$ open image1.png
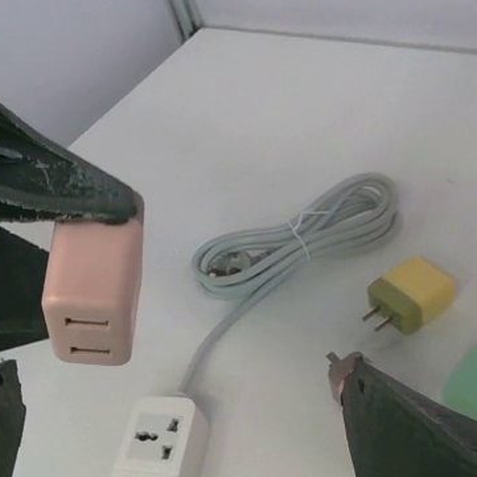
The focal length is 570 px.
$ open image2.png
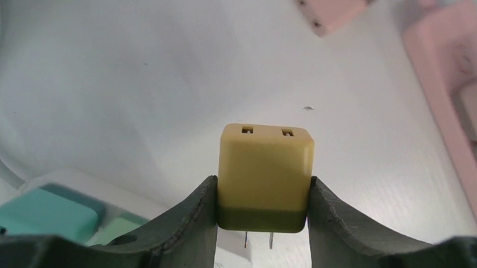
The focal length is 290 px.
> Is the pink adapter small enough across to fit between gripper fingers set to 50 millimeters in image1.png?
yes
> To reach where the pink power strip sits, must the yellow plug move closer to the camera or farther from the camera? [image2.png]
farther
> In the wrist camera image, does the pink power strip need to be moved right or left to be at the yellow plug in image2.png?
left
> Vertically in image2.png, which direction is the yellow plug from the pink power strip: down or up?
down
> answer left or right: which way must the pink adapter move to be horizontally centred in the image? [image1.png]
right
